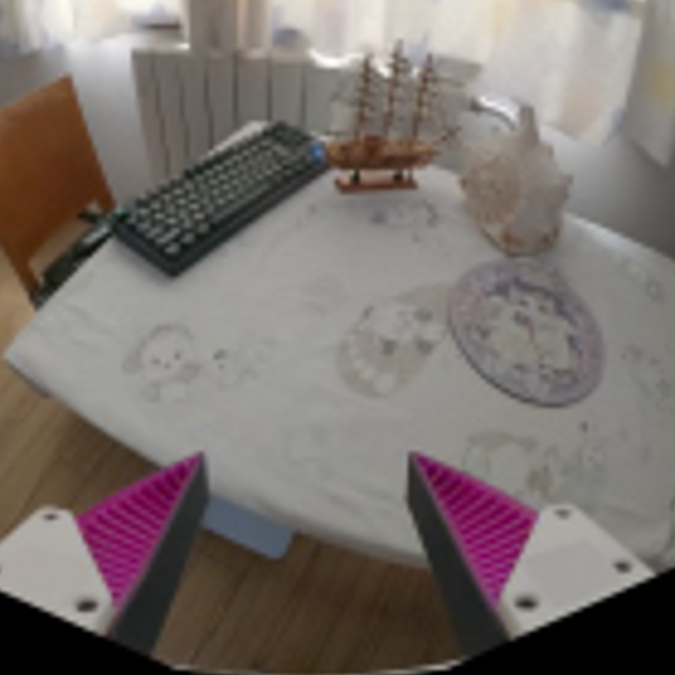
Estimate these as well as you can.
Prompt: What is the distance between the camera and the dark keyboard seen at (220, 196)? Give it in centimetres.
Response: It's roughly 52.8 cm from the lens.

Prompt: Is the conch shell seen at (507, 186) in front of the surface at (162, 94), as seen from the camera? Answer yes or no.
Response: yes

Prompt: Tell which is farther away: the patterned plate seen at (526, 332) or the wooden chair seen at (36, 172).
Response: The wooden chair, by depth.

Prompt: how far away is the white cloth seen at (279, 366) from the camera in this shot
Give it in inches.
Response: It's roughly 16.7 in from the lens.

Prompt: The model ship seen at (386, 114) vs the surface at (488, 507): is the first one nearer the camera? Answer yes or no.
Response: no

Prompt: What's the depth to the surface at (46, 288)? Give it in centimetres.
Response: Roughly 84.7 cm from the viewpoint.

